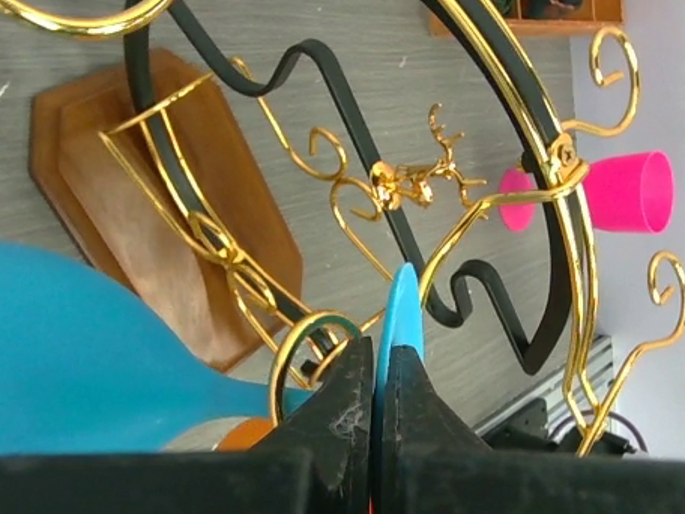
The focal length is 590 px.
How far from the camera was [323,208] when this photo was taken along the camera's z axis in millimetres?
500

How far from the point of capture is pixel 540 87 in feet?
0.630

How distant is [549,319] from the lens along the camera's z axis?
0.248 meters

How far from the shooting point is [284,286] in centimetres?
45.9

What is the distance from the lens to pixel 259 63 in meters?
0.456

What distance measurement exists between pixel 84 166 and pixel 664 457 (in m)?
0.876

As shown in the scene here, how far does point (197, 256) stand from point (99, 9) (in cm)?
16.4

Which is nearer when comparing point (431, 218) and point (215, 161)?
point (215, 161)

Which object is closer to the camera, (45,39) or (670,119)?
(45,39)

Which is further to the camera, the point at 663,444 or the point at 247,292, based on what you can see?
the point at 663,444

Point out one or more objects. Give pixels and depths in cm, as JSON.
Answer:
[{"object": "rack", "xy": [559, 194], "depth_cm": 19.5}, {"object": "thin blue disc", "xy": [401, 317], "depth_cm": 15.0}]

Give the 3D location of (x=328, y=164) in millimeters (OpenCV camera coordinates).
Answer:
(-11, -77, 503)

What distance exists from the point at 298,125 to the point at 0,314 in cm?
33.8

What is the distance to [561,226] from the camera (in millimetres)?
205

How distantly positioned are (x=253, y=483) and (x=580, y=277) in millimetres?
209

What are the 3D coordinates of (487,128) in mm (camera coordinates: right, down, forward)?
(161, -142, 648)

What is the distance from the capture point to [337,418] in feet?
0.301

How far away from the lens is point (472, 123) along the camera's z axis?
24.77 inches
